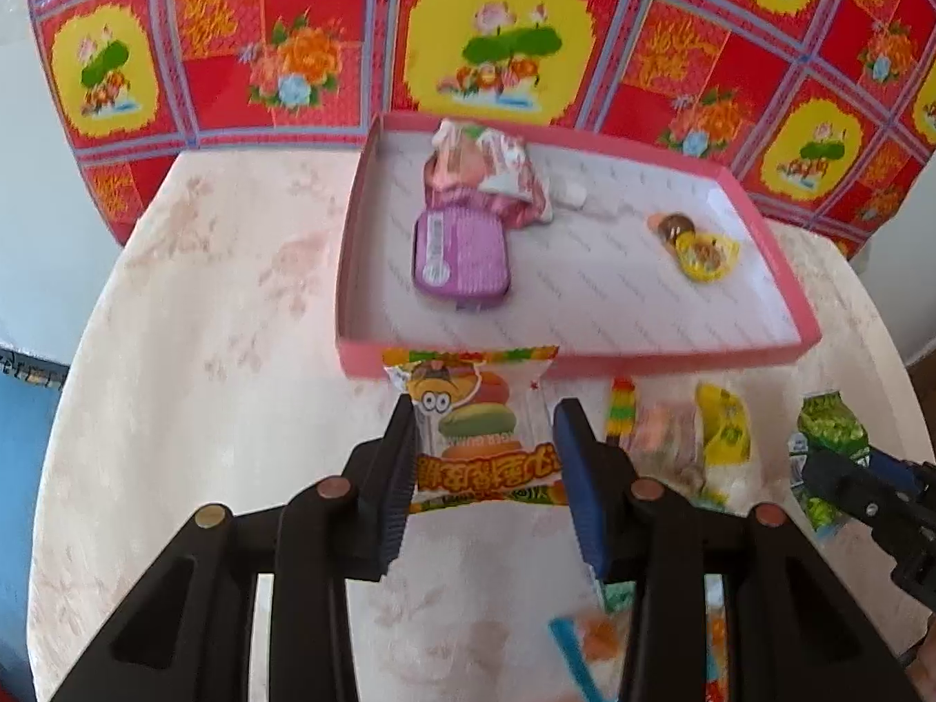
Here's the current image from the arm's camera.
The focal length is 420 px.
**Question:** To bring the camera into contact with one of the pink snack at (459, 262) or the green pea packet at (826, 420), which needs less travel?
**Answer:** The green pea packet

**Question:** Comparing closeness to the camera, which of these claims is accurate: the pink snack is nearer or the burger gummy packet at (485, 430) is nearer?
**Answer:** The burger gummy packet is nearer

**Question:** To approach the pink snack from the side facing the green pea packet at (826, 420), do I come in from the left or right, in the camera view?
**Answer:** Right

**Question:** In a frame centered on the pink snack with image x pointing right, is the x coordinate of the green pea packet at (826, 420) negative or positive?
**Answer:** Positive

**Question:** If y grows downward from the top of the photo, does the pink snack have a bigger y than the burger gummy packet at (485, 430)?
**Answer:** No

